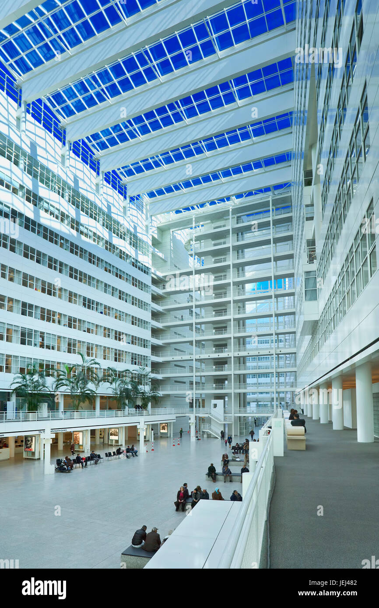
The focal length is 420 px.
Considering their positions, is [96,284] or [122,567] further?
[96,284]

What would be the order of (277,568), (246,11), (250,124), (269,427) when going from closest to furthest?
(277,568) → (269,427) → (246,11) → (250,124)

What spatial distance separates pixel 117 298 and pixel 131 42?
90.0ft

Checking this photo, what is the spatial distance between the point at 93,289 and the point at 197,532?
39521 millimetres

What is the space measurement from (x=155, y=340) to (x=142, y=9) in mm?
39646

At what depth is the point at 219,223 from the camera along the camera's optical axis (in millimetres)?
61062

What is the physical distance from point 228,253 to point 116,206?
17.9 m

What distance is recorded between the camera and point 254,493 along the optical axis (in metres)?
4.27

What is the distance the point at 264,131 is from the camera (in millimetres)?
42750

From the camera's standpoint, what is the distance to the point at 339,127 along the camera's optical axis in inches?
559

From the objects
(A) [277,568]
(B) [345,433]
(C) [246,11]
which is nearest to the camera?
(A) [277,568]

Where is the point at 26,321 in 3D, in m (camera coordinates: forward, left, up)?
(34.66, 13.48, -1.47)

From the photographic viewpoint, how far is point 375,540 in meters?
5.14

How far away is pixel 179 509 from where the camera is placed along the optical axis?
58.1ft

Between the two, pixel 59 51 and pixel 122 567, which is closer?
pixel 122 567

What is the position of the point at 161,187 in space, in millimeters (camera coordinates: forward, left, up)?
(47906, 3235, 13365)

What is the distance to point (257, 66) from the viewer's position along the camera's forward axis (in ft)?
104

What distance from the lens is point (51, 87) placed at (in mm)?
33125

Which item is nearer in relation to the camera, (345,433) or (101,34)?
(345,433)

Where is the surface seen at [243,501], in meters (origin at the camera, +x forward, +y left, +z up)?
(3.86, -0.50, -1.82)

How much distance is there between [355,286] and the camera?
12227 mm

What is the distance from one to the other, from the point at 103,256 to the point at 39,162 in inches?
517

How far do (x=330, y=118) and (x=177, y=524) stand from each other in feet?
53.6
